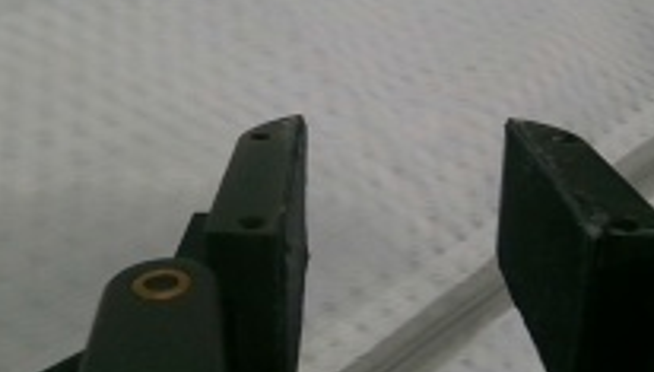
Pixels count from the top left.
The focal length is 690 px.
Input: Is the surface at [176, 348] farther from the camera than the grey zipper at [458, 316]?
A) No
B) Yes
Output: A)
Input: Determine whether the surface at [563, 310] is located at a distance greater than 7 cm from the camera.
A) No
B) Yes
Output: B)
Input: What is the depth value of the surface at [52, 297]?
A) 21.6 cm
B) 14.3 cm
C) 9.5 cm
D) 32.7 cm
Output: B)
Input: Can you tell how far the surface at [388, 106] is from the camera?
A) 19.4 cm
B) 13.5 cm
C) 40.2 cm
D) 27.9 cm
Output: A)
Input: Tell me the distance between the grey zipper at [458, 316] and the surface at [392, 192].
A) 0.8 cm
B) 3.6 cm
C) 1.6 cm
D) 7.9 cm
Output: B)
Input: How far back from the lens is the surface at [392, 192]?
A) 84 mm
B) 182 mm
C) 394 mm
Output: B)
